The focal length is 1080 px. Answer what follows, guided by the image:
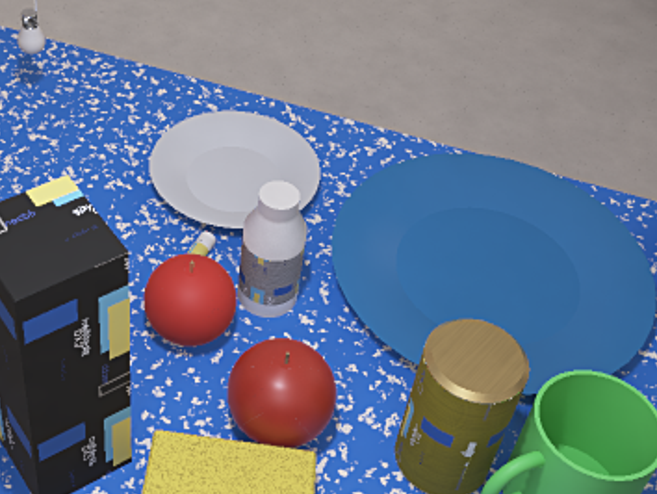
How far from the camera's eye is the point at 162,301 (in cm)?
78.9

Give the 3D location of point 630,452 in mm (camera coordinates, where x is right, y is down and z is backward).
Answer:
(201, 138, -770)

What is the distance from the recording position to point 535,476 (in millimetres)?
731

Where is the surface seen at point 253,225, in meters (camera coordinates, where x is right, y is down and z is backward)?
(-0.056, -0.016, -0.804)

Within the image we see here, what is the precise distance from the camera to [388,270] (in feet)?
2.96

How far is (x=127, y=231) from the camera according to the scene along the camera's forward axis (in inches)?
35.55

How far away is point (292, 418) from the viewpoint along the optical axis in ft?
2.41

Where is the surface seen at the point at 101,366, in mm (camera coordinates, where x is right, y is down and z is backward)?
(-139, 73, -654)

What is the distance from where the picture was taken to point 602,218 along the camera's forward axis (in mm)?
960

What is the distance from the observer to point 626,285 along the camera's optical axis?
91.3 centimetres

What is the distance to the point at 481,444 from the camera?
721 mm

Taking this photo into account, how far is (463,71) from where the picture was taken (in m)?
2.19
